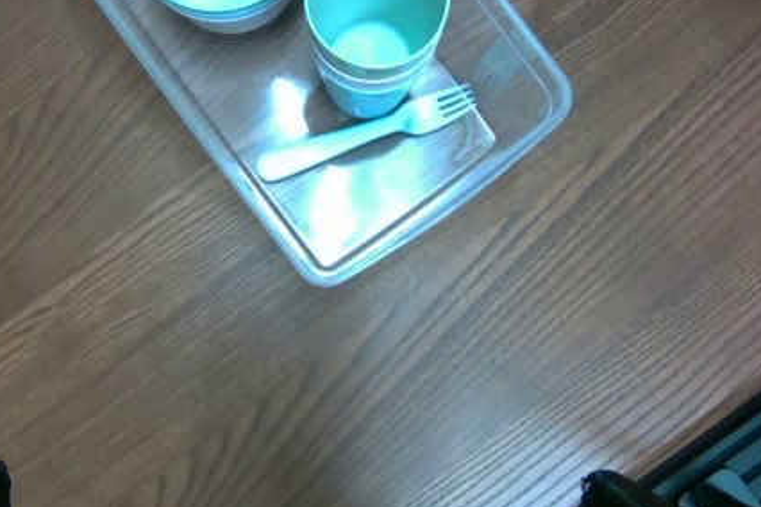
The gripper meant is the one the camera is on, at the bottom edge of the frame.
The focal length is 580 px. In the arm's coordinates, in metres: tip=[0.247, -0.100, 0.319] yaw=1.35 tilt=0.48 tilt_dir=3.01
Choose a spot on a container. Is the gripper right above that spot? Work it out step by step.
Container: pixel (340, 213)
Where the gripper would land: (314, 340)
Offset right in the image: about 0.017 m
Offset up in the image: about 0.093 m
Image right, in the arm's axes = (cos(yaw), sin(yaw)) = (cos(1.35), sin(1.35)) = (0.219, 0.976)
Image up, in the arm's axes = (-sin(yaw), cos(yaw)) = (-0.976, 0.219)
Move = offset right * image right + offset up * image up = 0.017 * (0.219, 0.976) + 0.093 * (-0.976, 0.219) = (-0.087, 0.037) m
New position = tip + move = (0.247, -0.100) + (-0.087, 0.037) = (0.160, -0.063) m
Distance to move = sqrt((-0.087)^2 + 0.037^2) = 0.095 m
Lined up (within 0.02 m)? 0.095 >= 0.02, so no
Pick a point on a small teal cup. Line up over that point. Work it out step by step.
Small teal cup: pixel (376, 2)
Where the gripper would land: (314, 340)
Offset right in the image: about 0.036 m
Offset up in the image: about 0.213 m
Image right, in the arm's axes = (cos(yaw), sin(yaw)) = (cos(1.35), sin(1.35)) = (0.219, 0.976)
Image up, in the arm's axes = (-sin(yaw), cos(yaw)) = (-0.976, 0.219)
Move = offset right * image right + offset up * image up = 0.036 * (0.219, 0.976) + 0.213 * (-0.976, 0.219) = (-0.200, 0.082) m
New position = tip + move = (0.247, -0.100) + (-0.200, 0.082) = (0.047, -0.018) m
Distance to move = sqrt((-0.200)^2 + 0.082^2) = 0.216 m
Already lined up (within 0.02 m)? 0.216 >= 0.02, so no
